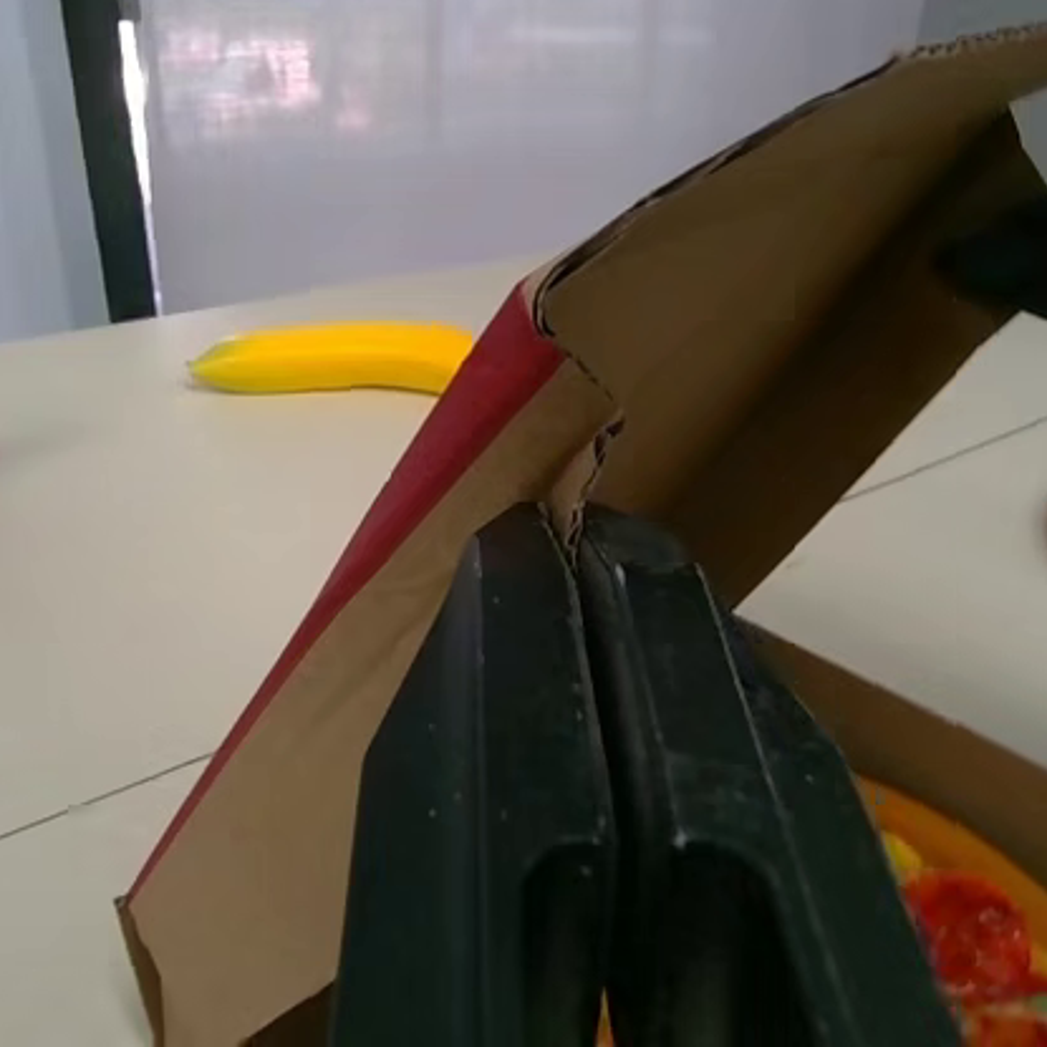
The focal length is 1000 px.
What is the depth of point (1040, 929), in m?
0.226
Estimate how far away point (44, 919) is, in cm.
25.2
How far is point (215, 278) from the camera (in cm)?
87.8
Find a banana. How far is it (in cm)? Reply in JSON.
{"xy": [311, 354], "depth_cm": 54.5}
